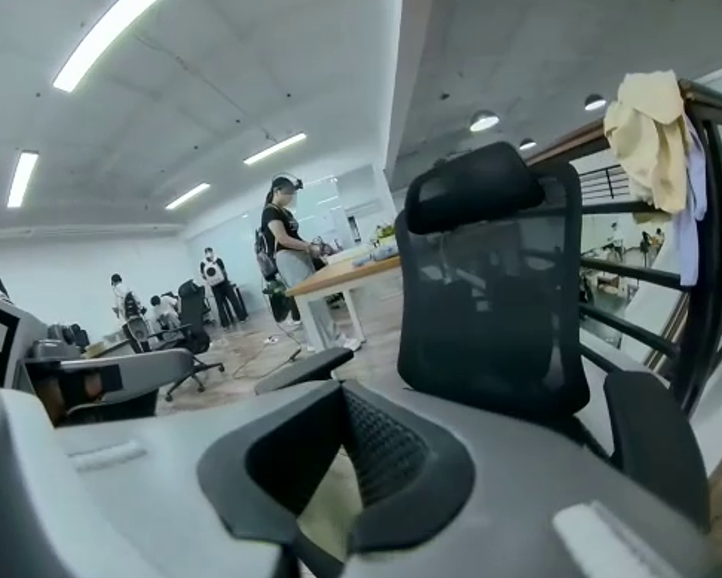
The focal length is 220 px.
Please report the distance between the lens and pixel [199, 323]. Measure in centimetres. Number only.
195

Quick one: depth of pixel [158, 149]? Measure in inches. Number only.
109

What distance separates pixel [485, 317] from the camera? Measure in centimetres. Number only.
50

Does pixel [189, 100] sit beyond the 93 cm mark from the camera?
Yep.

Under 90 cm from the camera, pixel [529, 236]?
Yep.

